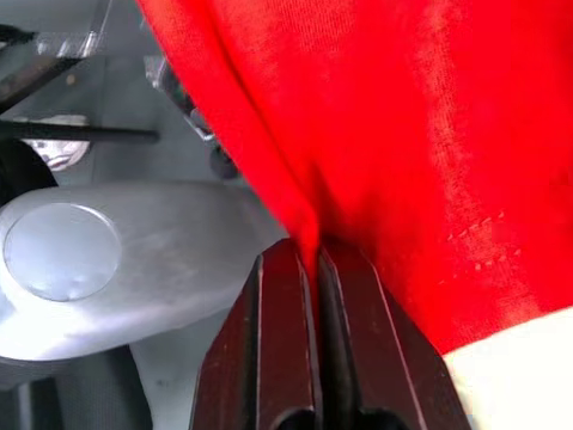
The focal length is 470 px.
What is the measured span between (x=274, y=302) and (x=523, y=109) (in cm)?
5.9

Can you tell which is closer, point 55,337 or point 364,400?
point 364,400

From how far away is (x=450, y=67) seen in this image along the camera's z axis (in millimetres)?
88

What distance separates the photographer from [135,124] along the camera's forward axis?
893 millimetres

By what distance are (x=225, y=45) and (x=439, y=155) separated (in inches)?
1.86

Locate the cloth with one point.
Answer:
(377, 97)

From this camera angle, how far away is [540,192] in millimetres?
87

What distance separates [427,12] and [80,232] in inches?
7.86

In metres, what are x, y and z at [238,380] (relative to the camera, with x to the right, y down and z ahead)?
(-0.006, 0.022, 0.062)

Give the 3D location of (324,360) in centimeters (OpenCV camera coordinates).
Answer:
(0.6, 2.2, 7.3)

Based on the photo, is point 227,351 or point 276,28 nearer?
point 227,351

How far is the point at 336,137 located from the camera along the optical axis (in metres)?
0.093

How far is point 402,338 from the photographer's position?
6.7 centimetres

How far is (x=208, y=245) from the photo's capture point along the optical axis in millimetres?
285

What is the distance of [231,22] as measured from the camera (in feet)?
0.307

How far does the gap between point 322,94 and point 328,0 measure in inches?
0.73

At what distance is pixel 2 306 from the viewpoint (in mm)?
205

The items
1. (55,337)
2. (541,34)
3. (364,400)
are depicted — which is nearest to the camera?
(364,400)
